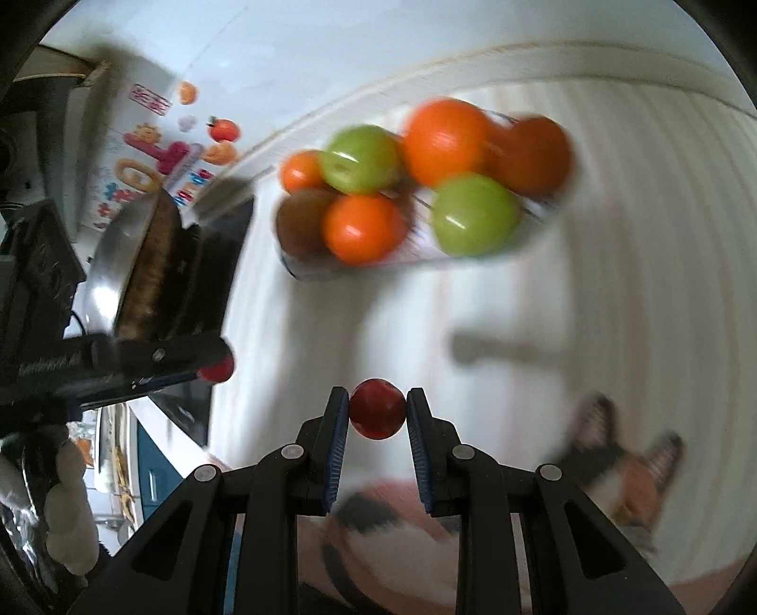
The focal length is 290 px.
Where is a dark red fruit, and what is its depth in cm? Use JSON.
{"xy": [377, 402], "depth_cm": 11.5}
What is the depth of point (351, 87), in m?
0.280
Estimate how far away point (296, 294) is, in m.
0.303
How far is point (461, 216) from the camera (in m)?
0.150
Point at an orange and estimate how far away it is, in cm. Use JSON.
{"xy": [445, 139], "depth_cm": 15.8}
